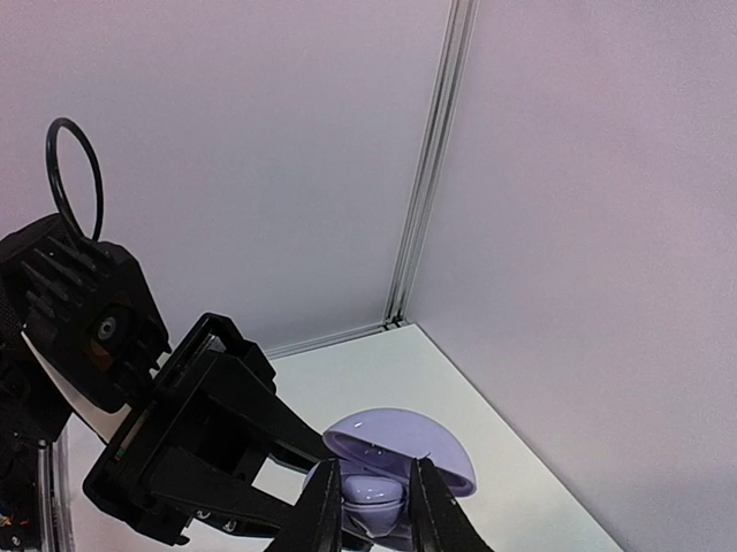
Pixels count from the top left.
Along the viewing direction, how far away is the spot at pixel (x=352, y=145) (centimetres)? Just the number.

62.2

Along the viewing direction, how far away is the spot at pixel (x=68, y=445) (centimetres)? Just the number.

43.8

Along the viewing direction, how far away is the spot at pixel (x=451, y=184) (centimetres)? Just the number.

67.8

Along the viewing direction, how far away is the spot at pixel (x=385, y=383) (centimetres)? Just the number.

67.9

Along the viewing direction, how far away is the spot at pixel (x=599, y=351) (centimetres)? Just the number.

46.7

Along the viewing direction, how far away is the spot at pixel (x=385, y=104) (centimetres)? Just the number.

60.9

